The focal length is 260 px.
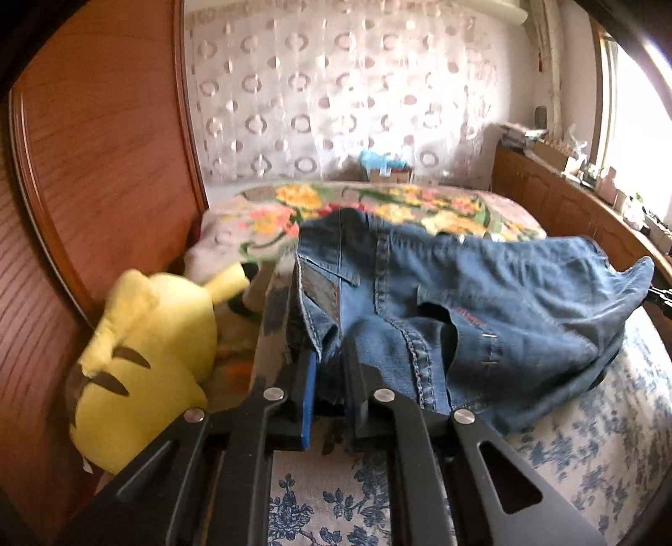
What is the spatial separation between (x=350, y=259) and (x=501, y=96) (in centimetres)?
227.0

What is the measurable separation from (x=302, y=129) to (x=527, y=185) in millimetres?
1685

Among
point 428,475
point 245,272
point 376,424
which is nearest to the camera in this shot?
point 428,475

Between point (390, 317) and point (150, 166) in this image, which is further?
point (150, 166)

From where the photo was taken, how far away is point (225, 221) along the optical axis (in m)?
0.820

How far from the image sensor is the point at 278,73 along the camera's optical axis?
130.9cm

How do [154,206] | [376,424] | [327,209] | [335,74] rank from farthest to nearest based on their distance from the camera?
1. [335,74]
2. [327,209]
3. [154,206]
4. [376,424]

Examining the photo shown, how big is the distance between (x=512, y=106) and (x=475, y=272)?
2.273 meters

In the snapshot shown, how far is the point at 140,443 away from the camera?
20.4 centimetres

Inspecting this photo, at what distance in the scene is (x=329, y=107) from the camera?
4.931 feet

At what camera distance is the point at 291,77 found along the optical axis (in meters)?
1.337

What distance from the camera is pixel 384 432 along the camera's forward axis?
0.064 meters

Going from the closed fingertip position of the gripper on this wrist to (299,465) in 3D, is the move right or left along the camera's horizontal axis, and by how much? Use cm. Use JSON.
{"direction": "left", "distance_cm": 2.1}

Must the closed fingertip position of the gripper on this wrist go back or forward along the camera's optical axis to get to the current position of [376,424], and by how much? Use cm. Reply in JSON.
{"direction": "back", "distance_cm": 6.3}

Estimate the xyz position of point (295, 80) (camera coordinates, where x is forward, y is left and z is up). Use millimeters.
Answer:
(1356, 231, 1358)

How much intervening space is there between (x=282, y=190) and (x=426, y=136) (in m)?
1.270

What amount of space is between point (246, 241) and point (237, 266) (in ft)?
0.705

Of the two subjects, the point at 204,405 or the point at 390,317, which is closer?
the point at 390,317

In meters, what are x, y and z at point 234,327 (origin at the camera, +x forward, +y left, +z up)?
(0.487, 0.187, -0.089)

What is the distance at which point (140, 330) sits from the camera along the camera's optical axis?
0.305 metres

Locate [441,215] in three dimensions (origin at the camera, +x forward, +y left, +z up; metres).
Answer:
(1.004, -0.471, 0.282)

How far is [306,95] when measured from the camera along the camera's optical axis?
4.714 ft

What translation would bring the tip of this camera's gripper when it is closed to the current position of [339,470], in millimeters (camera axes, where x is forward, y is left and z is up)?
(11, -7, -91)

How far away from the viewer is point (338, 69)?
1322mm

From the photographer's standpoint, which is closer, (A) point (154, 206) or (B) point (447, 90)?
(A) point (154, 206)

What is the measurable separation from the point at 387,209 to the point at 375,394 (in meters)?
1.025

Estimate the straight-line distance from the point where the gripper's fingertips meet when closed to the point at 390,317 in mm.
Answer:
89
